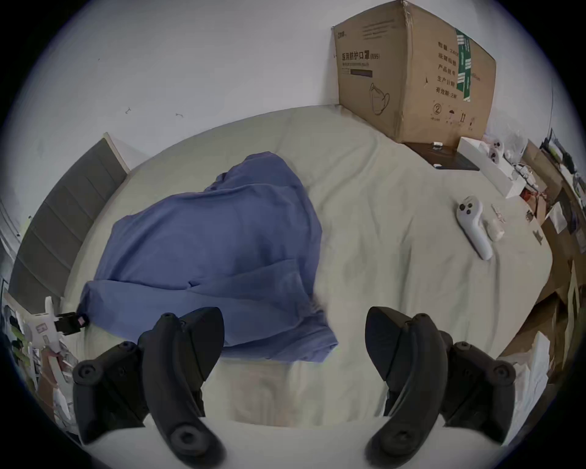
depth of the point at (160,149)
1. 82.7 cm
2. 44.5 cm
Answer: 1. 82.7 cm
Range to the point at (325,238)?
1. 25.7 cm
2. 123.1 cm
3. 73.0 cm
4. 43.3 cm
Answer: 1. 25.7 cm
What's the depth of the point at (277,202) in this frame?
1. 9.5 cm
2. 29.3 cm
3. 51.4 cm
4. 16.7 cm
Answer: 2. 29.3 cm
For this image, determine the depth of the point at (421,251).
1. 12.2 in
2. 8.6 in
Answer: 2. 8.6 in
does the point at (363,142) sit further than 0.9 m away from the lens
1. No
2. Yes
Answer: 1. No
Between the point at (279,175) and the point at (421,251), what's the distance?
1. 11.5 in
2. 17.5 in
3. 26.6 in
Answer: 1. 11.5 in
